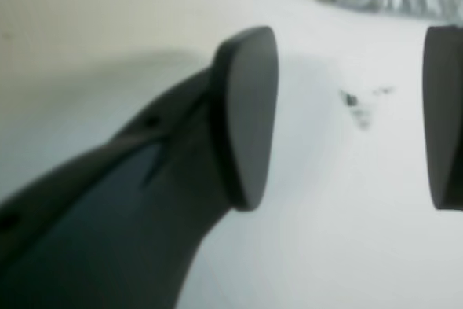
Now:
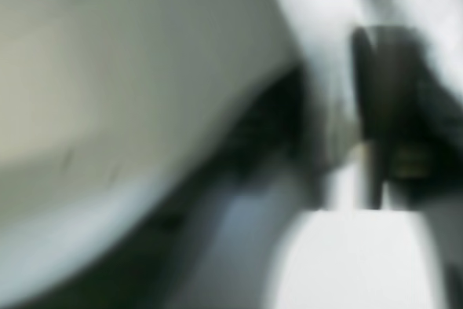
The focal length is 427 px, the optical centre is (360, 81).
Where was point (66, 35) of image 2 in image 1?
out of view
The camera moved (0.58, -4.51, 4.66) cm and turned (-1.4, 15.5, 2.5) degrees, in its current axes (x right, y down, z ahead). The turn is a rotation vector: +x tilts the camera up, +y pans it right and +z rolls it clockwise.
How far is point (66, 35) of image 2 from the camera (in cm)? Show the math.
Same point in image 1: out of view, so can't triangulate
Depth by eye ≈ 8.7 cm
